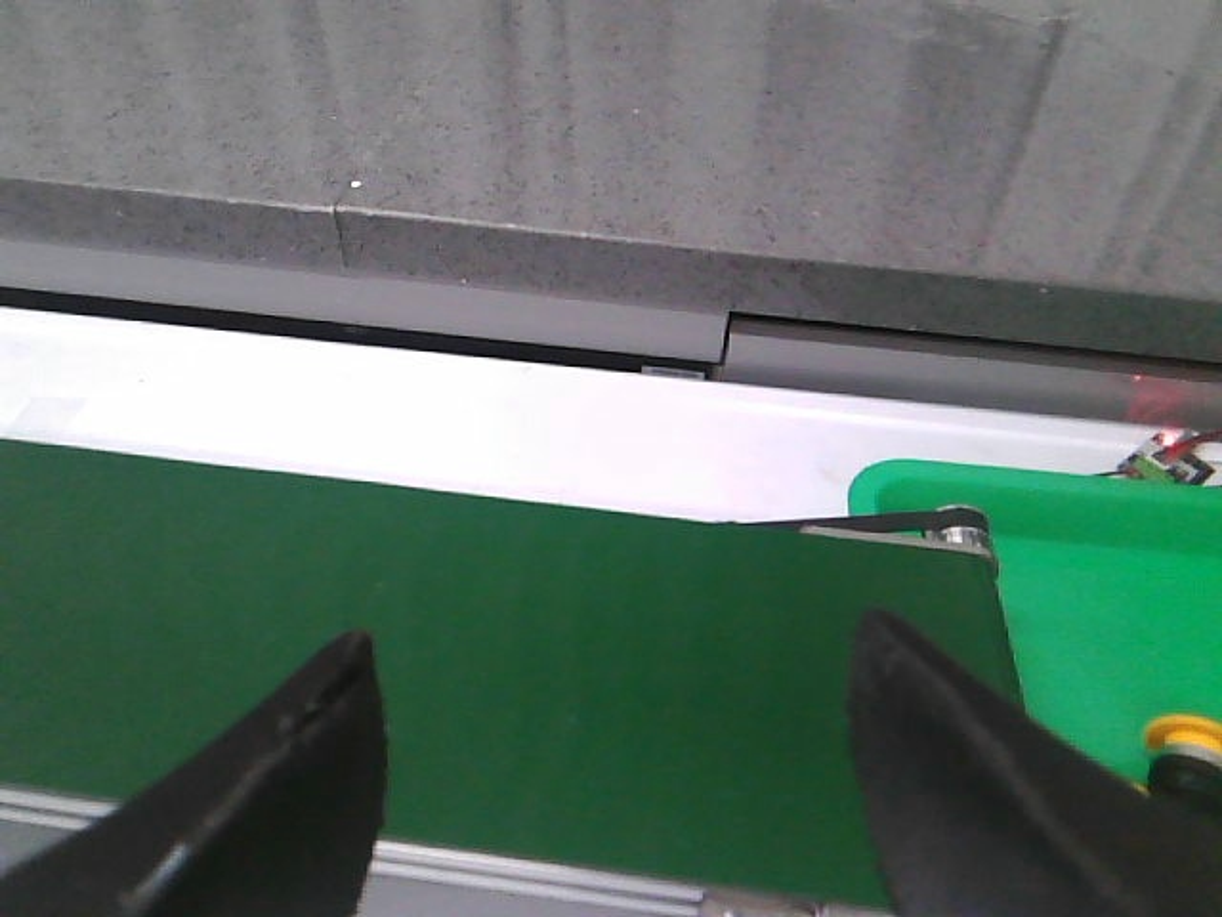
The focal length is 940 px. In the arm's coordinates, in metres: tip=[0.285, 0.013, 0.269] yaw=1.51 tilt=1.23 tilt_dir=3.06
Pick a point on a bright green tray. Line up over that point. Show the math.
Bright green tray: at (1070, 575)
Where the gripper would land: below the image
Offset right in the image ≈ 0.235 m
Offset up in the image ≈ 0.245 m
Image right, in the arm's axes = (cos(yaw), sin(yaw)) = (cos(1.51), sin(1.51)) = (0.061, 0.998)
Image up, in the arm's axes = (-sin(yaw), cos(yaw)) = (-0.998, 0.061)
Move = offset right * image right + offset up * image up = 0.235 * (0.061, 0.998) + 0.245 * (-0.998, 0.061) = (-0.230, 0.249) m
New position = tip + move = (0.285, 0.013) + (-0.230, 0.249) = (0.055, 0.262) m
Length of the move = sqrt((-0.230)^2 + 0.249^2) = 0.339 m
Lined up before moving (within 0.02 m)? 0.339 >= 0.02, so no
